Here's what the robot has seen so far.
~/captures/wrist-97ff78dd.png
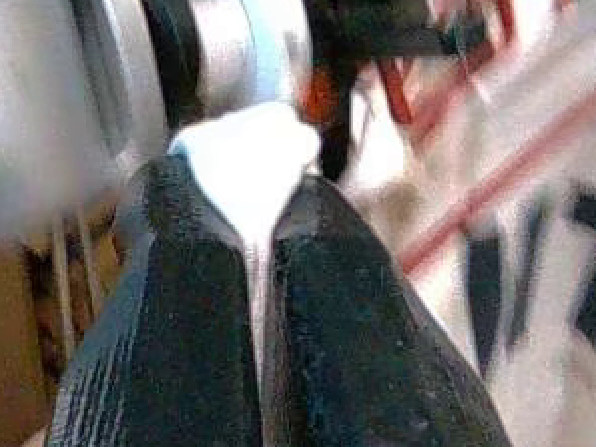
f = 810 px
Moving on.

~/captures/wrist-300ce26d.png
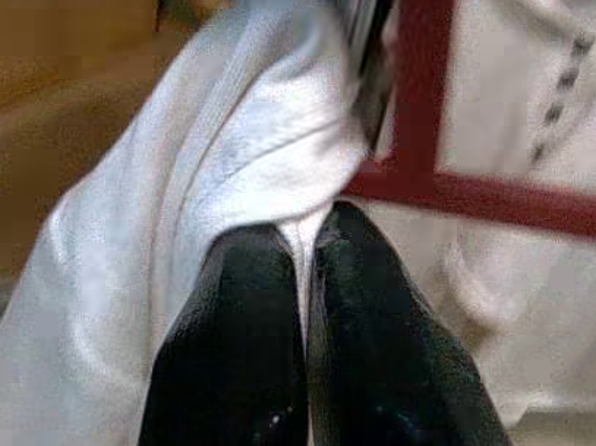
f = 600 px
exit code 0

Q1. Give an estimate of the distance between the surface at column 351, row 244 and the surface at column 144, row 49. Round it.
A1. About 0.90m, straight-line.

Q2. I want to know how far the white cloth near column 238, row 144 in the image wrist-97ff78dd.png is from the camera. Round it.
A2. I'd estimate 0.09m.

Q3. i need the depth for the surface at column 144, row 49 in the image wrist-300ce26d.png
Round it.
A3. It's roughly 0.90m from the lens.

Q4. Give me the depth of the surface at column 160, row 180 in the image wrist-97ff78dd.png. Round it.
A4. Maybe 0.08m.

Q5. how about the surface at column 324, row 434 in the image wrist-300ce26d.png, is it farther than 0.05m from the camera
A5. yes

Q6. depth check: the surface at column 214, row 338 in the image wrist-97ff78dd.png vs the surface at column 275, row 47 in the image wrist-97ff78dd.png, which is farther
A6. It would be the surface at column 275, row 47 in the image wrist-97ff78dd.png.

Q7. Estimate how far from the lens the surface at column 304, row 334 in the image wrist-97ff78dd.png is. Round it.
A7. Roughly 0.07m from the viewpoint.

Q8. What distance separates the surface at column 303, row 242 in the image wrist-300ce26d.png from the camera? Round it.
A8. Looks like 0.08m.

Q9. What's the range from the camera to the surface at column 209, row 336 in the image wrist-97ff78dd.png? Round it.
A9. About 0.07m from the camera.

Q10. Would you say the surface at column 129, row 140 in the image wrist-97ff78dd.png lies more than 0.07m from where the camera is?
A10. yes

